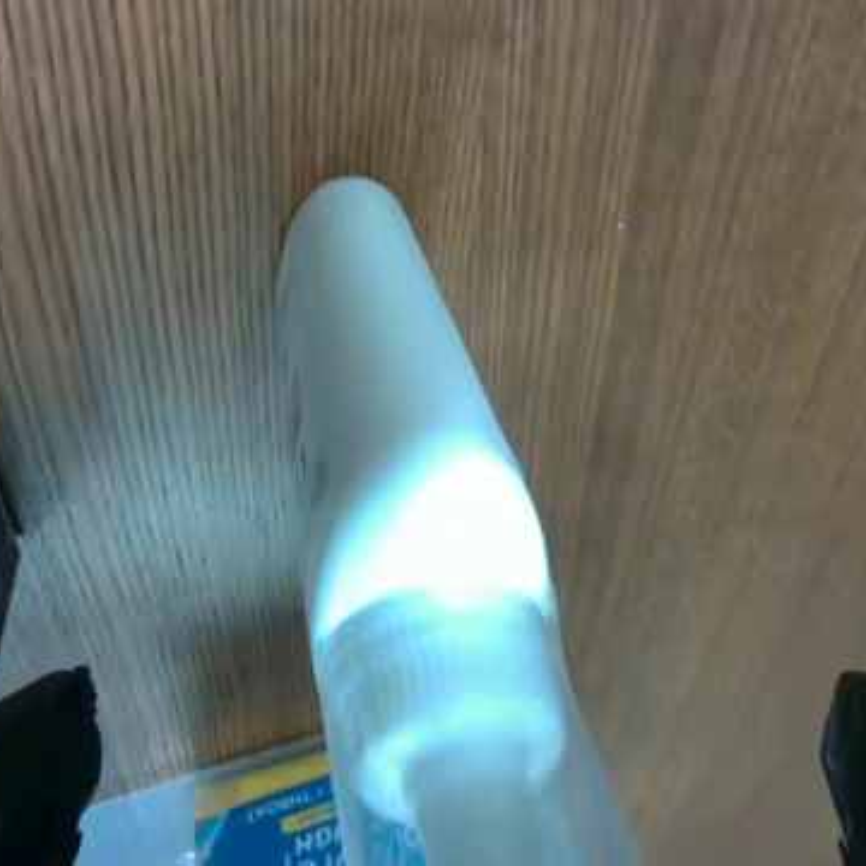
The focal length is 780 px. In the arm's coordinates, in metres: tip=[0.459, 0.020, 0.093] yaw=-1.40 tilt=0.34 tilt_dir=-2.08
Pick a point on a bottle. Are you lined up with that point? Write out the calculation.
Bottle: at (467, 768)
Where the gripper would land: (338, 300)
Gap right in the picture: about -0.002 m
Gap up in the picture: about 0.008 m (as if seen from straight overhead; perspective puts the point's pixel below the landing spot)
Picture right, in the arm's axes = (cos(yaw), sin(yaw)) = (cos(-1.40), sin(-1.40)) = (0.170, -0.985)
Picture up, in the arm's axes = (-sin(yaw), cos(yaw)) = (0.985, 0.170)
Move = gap right * picture right + gap up * picture up = -0.002 * (0.170, -0.985) + 0.008 * (0.985, 0.170) = (0.008, 0.003) m
Target = tip + move = (0.459, 0.020) + (0.008, 0.003) = (0.467, 0.023) m
Distance to move = sqrt(0.008^2 + 0.003^2) = 0.009 m
Lined up (within 0.02 m)? 0.009 < 0.02, so yes
